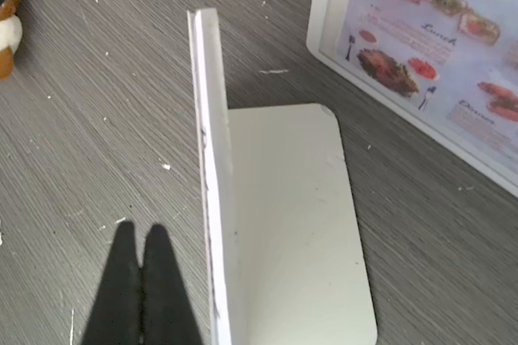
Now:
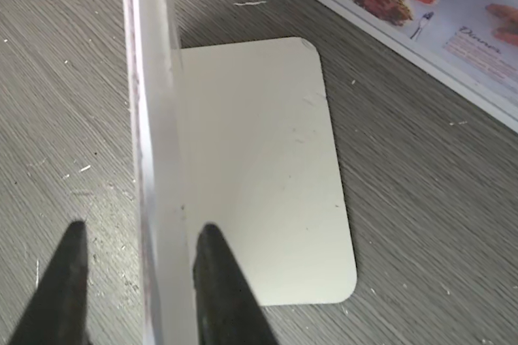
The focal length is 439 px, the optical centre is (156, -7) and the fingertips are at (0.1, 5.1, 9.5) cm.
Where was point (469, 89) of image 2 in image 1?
[473, 156]
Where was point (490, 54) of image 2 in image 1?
[486, 125]
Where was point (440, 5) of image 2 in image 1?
[441, 81]
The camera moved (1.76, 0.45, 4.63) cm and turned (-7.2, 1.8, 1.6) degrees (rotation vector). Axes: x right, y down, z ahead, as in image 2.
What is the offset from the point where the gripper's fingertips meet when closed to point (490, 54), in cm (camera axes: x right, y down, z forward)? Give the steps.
In image 1: (486, 125)
Lens distortion: small
Corrected for the turn = (486, 125) rotated by (7.2, -1.8, -1.6) degrees = (459, 56)
Shift in x = 459 - 490 = -31 px
Pixels from centre = 459 - 156 = 303 px
Depth = (focal length * move right - pixels from centre * move ahead) / shift = (439 * 1.76 - 303 * 4.63) / (-31) = (772.64 - 1402.89) / (-31) = -630.25 / (-31) = 20.3 cm
Right of the camera: about 15.5 cm
Down from the camera: about 2.6 cm
From the fingertips = (right, down, depth) - fingertips = (15.5, 2.6, 20.3) - (0.1, 5.1, 9.5) = (15.4, -2.5, 10.8) cm
Between the fingers? no
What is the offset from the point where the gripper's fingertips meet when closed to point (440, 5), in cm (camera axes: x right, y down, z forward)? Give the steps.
In image 1: (441, 81)
Lens distortion: small
Corrected for the turn = (441, 81) rotated by (7.2, -1.8, -1.6) degrees = (419, 16)
Shift in x = 419 - 440 = -21 px
Pixels from centre = 419 - 156 = 263 px
Depth = (focal length * move right - pixels from centre * move ahead) / shift = (439 * 1.76 - 263 * 4.63) / (-21) = (772.64 - 1217.69) / (-21) = -445.05 / (-21) = 21.2 cm
Right of the camera = (x - centre x) * depth / focal length = (440 - 156) * 21.2 / 439 = 13.7 cm
Down from the camera = (y - centre y) * depth / focal length = (5 - (-7)) * 21.2 / 439 = 0.6 cm
From the fingertips = (right, down, depth) - fingertips = (13.7, 0.6, 21.2) - (0.1, 5.1, 9.5) = (13.6, -4.5, 11.7) cm
Between the fingers? no
